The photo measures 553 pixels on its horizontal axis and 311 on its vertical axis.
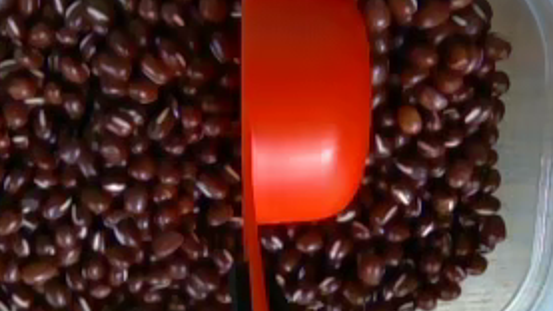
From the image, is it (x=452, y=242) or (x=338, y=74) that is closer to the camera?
(x=338, y=74)

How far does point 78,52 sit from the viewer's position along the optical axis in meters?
0.154

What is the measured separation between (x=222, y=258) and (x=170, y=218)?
0.016 metres

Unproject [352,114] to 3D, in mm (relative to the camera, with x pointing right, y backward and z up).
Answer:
(16, -138, 9)

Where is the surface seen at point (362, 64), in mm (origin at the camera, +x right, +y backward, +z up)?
(18, -140, 19)

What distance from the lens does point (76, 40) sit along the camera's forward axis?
153 millimetres

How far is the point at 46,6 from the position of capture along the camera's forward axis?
0.151 metres

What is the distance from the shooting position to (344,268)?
0.548ft

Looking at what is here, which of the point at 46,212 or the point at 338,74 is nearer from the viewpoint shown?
the point at 338,74

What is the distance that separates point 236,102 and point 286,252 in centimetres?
4.0

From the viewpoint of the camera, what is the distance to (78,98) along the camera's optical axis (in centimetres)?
15.5

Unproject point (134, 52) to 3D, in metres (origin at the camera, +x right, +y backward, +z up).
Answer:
(-0.032, -0.149, 0.023)

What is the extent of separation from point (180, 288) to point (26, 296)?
39 millimetres

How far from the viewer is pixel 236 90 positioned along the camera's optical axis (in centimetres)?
15.0

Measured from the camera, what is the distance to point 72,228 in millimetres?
161

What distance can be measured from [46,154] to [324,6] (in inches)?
2.97

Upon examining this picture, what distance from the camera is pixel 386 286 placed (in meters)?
0.166

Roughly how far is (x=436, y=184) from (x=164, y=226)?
6.8cm

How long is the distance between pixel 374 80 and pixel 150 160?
2.22 inches

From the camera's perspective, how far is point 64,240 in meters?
0.160
